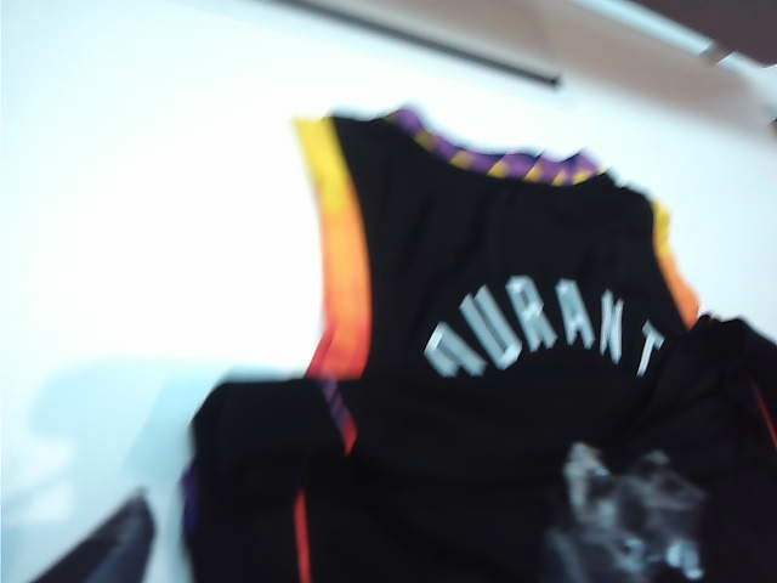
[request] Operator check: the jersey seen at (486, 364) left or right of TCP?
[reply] Right.
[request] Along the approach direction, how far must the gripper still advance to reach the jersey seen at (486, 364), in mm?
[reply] 172 mm.
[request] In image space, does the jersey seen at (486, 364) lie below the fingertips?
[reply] No.
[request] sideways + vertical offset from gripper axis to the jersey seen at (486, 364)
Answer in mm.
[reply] 54 mm right; 95 mm down.
